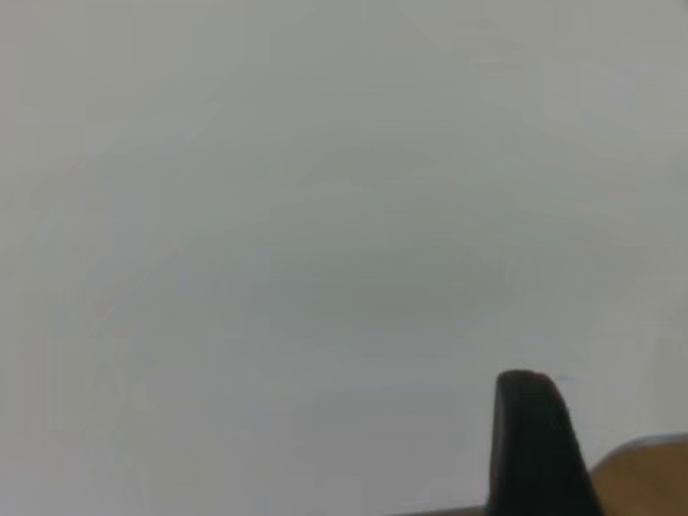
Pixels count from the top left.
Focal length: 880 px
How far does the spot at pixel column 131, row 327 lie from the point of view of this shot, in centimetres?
50.7
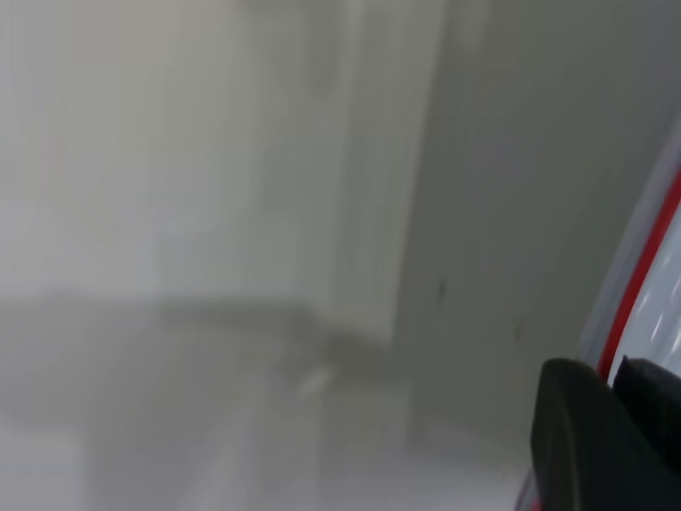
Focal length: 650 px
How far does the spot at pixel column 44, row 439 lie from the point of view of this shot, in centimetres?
17.7
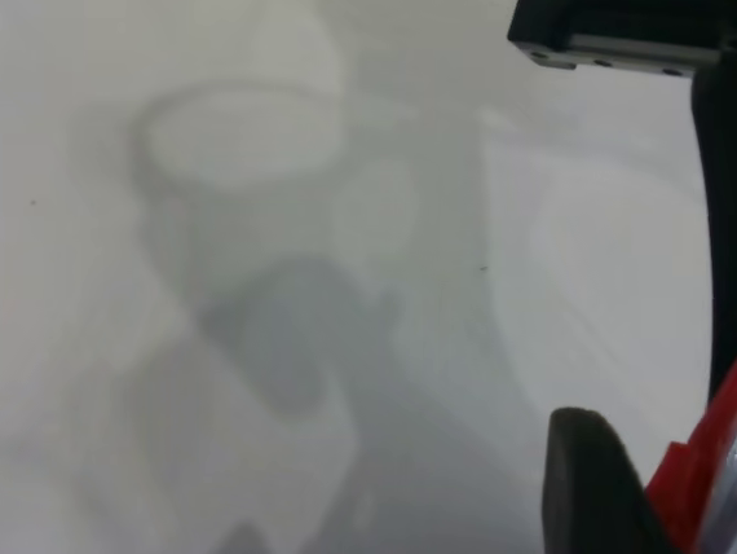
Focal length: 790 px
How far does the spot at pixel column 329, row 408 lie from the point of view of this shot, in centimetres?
26.6
